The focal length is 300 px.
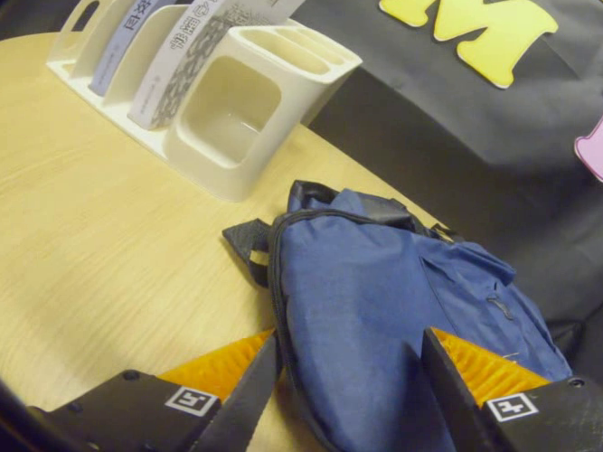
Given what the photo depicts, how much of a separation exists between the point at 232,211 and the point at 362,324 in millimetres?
179

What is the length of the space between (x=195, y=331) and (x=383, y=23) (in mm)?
700

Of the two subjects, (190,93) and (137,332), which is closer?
(137,332)

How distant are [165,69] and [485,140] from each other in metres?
0.615

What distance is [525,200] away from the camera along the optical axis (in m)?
0.555

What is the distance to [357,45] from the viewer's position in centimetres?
53.1

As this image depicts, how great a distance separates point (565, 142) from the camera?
452 millimetres

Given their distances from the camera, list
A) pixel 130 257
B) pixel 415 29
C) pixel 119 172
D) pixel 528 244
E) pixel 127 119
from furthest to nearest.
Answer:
pixel 528 244 → pixel 415 29 → pixel 127 119 → pixel 119 172 → pixel 130 257

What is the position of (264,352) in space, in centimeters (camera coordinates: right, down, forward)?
(-1.8, 6.2, 11.9)

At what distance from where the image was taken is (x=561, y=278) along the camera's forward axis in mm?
582

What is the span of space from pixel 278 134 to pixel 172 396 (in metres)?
0.235

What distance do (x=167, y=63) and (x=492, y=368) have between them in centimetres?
36.7

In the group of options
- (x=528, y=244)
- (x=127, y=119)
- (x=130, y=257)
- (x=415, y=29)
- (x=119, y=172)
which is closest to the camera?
(x=130, y=257)

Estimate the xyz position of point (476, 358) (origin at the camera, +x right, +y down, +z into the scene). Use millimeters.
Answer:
(71, 64, 97)

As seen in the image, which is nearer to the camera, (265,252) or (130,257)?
(130,257)

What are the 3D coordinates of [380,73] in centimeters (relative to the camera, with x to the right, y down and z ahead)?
(15.4, -37.4, 54.6)

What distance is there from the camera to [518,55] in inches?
16.46

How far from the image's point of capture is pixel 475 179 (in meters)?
0.582

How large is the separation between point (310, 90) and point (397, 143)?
1.474ft

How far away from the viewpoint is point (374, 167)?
659mm

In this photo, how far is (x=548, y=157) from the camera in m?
0.487

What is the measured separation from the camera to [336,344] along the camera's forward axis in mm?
135

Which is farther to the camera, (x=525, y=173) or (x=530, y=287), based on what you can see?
(x=530, y=287)
